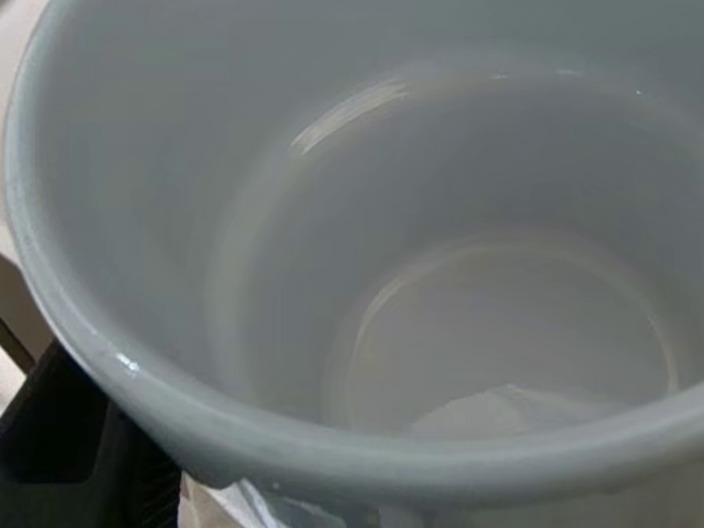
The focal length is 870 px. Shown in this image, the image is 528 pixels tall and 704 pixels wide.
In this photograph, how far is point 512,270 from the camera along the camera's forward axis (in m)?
0.132

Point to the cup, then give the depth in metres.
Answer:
[480,180], 0.127 metres

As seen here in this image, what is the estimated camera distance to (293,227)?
12.4 cm

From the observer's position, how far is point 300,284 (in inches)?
4.96

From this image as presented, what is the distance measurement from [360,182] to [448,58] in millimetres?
21

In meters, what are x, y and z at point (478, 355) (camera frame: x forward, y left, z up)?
(0.127, -0.019, -0.013)

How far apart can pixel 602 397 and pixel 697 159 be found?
0.034 meters

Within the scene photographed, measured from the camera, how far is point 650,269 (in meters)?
0.123

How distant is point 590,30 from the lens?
113mm

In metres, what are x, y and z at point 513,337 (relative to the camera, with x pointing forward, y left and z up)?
(0.127, -0.024, -0.011)

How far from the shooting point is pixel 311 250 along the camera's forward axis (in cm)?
12.6

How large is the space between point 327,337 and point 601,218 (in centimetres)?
4.4

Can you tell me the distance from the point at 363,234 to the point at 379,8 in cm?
3.2

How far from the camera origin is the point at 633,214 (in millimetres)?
122

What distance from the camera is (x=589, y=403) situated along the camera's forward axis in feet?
0.389
